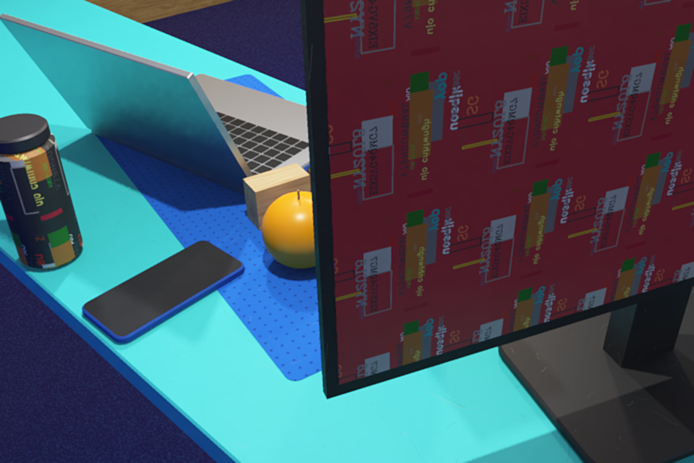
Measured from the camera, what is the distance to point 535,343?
67.1 centimetres

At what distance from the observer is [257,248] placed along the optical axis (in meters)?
0.814

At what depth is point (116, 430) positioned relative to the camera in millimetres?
1685

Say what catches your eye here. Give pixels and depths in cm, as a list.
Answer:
- phone [162,291]: 74.5 cm

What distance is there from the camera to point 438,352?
0.530 metres

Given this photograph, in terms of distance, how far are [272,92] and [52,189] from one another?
46.2cm

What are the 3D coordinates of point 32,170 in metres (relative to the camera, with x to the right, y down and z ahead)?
(-0.299, -0.058, 0.724)

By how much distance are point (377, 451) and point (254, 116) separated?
58.2cm

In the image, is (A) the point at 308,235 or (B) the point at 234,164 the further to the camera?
(B) the point at 234,164

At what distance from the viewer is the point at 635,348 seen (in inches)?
25.06

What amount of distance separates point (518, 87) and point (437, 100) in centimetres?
5.2

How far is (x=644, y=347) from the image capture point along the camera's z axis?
64.1 cm

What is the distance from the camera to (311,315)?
0.722 metres

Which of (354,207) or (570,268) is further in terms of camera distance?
(570,268)

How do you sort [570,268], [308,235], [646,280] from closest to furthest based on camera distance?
[570,268], [646,280], [308,235]

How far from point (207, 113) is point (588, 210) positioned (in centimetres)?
41.4

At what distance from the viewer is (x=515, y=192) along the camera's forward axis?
47.6 centimetres

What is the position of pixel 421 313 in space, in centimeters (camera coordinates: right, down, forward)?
(4.9, 5.4, 50.3)
